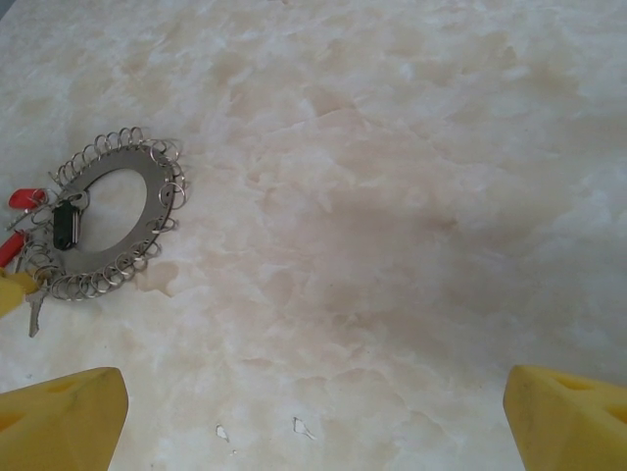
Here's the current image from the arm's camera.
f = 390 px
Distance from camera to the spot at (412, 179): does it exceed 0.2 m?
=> Yes.
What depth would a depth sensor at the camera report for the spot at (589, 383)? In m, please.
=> 0.079
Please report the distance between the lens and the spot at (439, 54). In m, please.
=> 0.307
